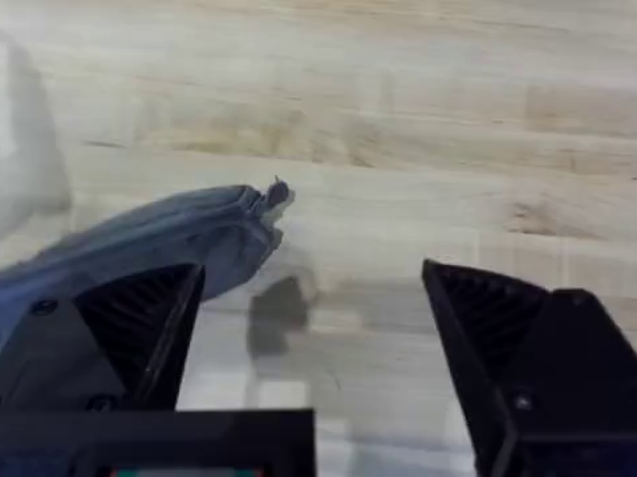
Need depth of the surface at <0, 213> from the camera. In mm, please. Reply in plain English. The picture puts the surface at <0, 213> at a depth of 405 millimeters.
What is the Euclidean distance between the surface at <617, 134> and the surface at <197, 113>, in mm? Reply in plain English. The distance of the surface at <617, 134> from the surface at <197, 113> is about 367 millimeters.
What's the camera's distance to the surface at <617, 134>, in mm? Reply in plain English. The surface at <617, 134> is at a depth of 427 millimeters.
What is the direct line distance between the surface at <336, 402> and the surface at <443, 365>, in mm? Reply in plain English. Measured in 3D, the distance from the surface at <336, 402> to the surface at <443, 365> is 91 millimeters.
how far is it the surface at <264, 183> to the surface at <13, 143>
In mm, please. Reply in plain English. The direct distance between the surface at <264, 183> and the surface at <13, 143> works out to 222 millimeters.
